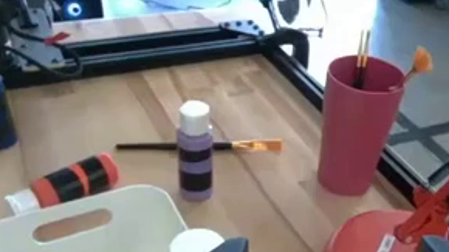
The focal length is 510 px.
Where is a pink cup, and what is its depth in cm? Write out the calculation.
Position in the image: (358, 110)
Opposite edges: (322, 122), (391, 129)
Size in the image = √((391 − 322)² + (129 − 122)²) = 69 px
Physical size ≈ 6.7 cm
Depth = focal length × physical size ÷ size in the image = 510 × 6.7 ÷ 69 = 49.5 cm
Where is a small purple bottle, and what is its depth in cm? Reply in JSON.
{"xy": [194, 112], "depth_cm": 44.7}
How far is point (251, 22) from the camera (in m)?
0.807
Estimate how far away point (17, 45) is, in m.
0.647
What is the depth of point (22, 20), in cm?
70.4
